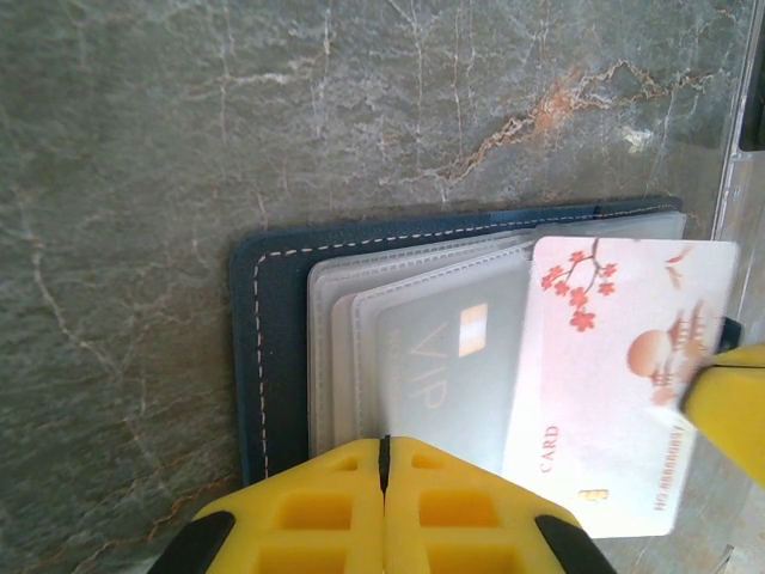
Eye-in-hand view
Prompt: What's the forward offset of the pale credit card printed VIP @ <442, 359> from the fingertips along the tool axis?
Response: Roughly 14 mm.

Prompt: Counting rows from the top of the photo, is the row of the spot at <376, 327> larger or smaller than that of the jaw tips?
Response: Smaller.

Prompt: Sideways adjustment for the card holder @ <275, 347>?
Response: Left: 19 mm.

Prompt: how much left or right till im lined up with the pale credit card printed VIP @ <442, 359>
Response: Right: 13 mm.

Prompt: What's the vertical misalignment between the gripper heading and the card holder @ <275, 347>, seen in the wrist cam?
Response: Up: 28 mm.

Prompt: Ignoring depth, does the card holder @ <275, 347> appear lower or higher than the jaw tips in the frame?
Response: Higher.

